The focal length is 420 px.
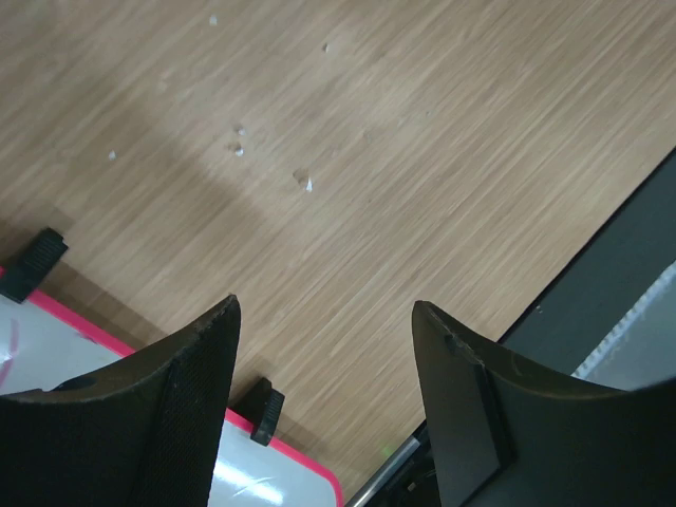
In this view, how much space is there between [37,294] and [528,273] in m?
0.334

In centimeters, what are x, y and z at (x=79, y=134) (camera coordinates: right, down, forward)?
(-12.1, -5.6, 19.1)

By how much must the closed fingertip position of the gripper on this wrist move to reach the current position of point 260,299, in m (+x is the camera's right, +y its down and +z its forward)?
(-0.045, 0.008, 0.104)

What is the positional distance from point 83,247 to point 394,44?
0.663ft

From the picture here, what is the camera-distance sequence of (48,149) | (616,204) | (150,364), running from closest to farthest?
1. (150,364)
2. (48,149)
3. (616,204)

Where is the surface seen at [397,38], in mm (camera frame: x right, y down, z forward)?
(34, -126, 240)

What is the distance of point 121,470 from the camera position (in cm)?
6.5

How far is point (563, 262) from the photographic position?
35.9 centimetres

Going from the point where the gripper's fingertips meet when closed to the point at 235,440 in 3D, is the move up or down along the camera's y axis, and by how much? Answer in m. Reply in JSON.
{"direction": "down", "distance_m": 0.089}

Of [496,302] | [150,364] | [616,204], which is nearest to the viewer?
[150,364]

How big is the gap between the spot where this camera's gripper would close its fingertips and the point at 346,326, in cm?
14.0

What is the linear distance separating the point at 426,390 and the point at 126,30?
0.199 m

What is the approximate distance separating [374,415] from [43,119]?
281mm

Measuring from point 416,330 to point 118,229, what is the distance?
0.160 m

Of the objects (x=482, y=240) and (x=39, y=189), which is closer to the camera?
(x=39, y=189)

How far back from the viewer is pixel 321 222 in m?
0.255

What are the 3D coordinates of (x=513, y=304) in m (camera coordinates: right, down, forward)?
(0.148, 0.041, 0.350)

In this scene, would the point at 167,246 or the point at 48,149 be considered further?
the point at 167,246

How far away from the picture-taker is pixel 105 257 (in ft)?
0.694

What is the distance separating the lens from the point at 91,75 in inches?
7.35

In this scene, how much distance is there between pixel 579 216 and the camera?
1.147 feet

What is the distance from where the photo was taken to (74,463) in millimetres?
56

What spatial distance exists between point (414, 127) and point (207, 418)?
21.4 cm

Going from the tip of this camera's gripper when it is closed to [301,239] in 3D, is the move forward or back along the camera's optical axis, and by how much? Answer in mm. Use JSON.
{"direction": "forward", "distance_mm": 104}

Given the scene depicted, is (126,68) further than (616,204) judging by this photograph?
No

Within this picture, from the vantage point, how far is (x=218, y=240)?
233mm

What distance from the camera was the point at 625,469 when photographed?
1.86 inches
